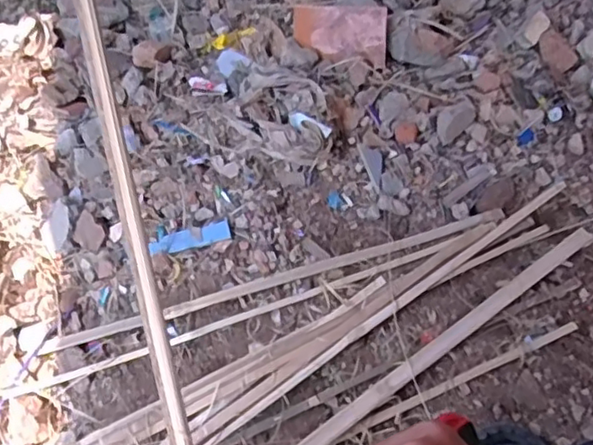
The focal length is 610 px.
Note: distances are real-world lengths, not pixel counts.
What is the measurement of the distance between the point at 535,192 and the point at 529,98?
22.5cm

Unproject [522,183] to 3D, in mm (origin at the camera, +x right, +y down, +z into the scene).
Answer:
(421, -72, 1131)

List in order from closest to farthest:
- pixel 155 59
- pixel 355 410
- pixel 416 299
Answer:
pixel 355 410, pixel 416 299, pixel 155 59

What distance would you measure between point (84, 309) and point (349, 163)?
0.556m

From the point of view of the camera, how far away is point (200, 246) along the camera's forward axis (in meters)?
1.114

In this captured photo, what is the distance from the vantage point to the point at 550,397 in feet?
2.961

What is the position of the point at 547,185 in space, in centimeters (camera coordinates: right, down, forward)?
(46.3, -6.8, 111.8)

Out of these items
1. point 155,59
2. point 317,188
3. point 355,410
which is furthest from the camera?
point 155,59

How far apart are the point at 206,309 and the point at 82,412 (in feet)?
0.838

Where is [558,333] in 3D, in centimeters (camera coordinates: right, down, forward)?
(41.0, 17.4, 94.7)

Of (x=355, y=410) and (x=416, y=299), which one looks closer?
(x=355, y=410)

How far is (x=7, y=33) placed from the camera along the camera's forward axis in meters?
1.434

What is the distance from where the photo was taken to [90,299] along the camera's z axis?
1059mm

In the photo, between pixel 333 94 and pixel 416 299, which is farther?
pixel 333 94

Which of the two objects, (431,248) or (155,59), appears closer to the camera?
(431,248)

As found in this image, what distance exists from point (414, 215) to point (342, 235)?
5.35 inches

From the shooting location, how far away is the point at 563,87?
1211mm

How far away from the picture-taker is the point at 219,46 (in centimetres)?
135.0

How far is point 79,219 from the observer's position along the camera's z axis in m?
1.121

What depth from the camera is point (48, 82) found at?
4.317ft

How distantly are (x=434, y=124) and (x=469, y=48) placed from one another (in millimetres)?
220

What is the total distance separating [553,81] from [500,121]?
151 millimetres

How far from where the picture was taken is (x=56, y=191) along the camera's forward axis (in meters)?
1.140
